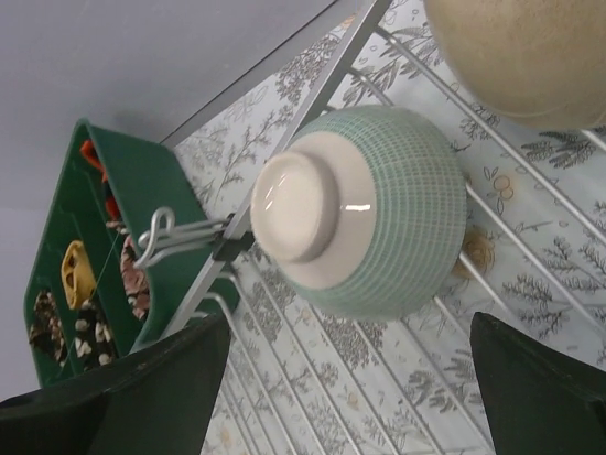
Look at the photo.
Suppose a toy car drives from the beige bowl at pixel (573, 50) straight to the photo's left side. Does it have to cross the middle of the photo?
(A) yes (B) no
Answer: (A)
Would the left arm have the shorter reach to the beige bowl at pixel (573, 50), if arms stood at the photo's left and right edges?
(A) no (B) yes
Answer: (A)
